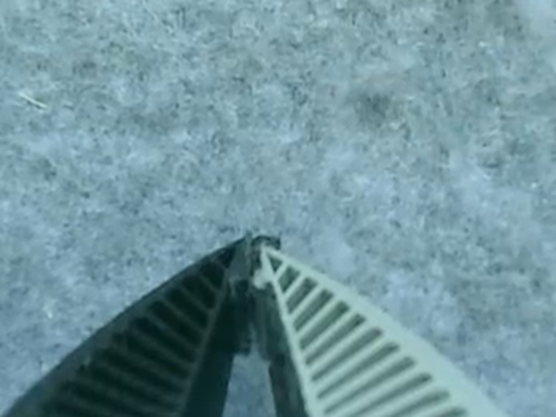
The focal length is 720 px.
Depth reading at the spot at pixel 338,260? Answer in a sentence. That's 5.4 inches.
Quick check: how far is the spot at pixel 338,260 from the spot at pixel 105,303? Tell me briefly. Estimated: 1.8 inches.
Estimate the distance that separates the spot at pixel 104,193 and the spot at pixel 271,3. Tell me briefly. About 2.0 inches.
How far off is the spot at pixel 446,112 from the spot at pixel 505,89? Tell me briefly. Straight line: 0.5 inches.
Compute the depth of the spot at pixel 43,70 in camera coordinates. Answer in a sentence. I'd estimate 5.7 inches.
does the spot at pixel 505,89 exceed 3 inches in distance from the camera
(Y/N) Y.
